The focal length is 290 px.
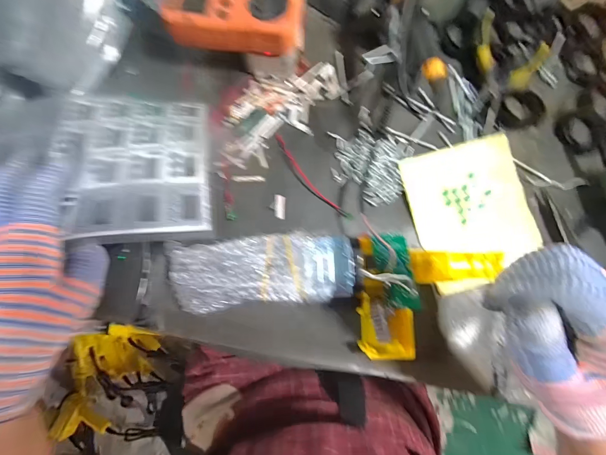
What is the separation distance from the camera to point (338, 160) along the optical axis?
1.091 feet

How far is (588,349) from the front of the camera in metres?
0.157

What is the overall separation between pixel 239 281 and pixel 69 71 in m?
0.275

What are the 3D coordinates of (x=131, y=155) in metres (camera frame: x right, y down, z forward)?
(-0.153, -0.064, 0.259)

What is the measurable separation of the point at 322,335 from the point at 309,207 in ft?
0.450

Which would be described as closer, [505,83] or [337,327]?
[337,327]

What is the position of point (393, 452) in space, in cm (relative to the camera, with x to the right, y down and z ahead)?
(8.3, 20.6, 26.7)

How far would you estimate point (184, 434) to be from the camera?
374mm

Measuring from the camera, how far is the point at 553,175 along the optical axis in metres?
0.354

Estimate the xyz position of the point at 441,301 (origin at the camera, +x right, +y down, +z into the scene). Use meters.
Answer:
(0.151, 0.080, 0.316)

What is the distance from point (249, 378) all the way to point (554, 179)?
46.1 centimetres

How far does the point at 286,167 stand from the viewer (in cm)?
32.9

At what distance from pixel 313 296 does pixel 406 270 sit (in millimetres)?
94

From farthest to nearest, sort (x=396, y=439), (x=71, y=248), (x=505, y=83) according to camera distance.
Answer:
1. (x=505, y=83)
2. (x=396, y=439)
3. (x=71, y=248)

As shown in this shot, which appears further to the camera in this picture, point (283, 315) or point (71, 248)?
point (283, 315)

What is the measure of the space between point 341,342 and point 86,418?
1095 mm

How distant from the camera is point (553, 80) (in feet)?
1.215

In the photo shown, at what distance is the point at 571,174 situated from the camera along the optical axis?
1.172ft

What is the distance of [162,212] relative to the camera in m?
0.236

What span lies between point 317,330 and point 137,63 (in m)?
0.366

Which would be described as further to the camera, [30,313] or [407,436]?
[407,436]

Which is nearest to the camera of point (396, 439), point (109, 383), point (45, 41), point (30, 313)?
point (30, 313)

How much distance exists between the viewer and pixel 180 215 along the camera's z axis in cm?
23.9
